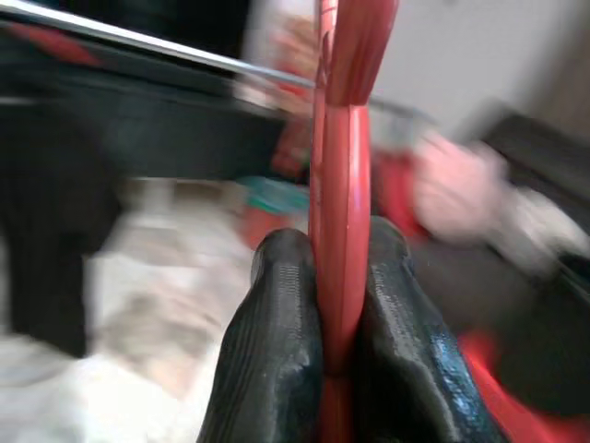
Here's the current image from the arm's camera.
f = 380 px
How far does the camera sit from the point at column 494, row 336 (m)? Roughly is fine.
0.85 m
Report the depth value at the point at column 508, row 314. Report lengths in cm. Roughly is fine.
85 cm
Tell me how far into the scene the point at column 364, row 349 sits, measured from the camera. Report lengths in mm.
60 mm
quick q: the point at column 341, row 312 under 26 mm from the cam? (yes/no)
no
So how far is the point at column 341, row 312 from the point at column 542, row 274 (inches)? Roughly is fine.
37 in
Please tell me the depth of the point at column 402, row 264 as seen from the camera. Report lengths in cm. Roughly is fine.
7 cm
